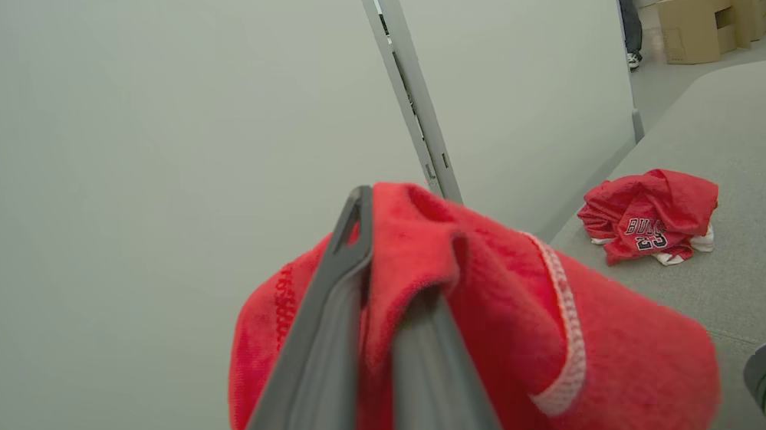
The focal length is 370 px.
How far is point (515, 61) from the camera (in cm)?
94.8
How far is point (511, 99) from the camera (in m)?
0.950
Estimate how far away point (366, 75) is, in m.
0.700
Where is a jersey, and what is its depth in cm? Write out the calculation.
Pixel: (650, 217)
Endpoints: (648, 171), (648, 255)
Apparent span = 255 - 171 = 84 px
Physical span: about 11.8 cm
Depth = focal length * physical span / apparent span = 370 * 11.8 / 84 = 52.0 cm
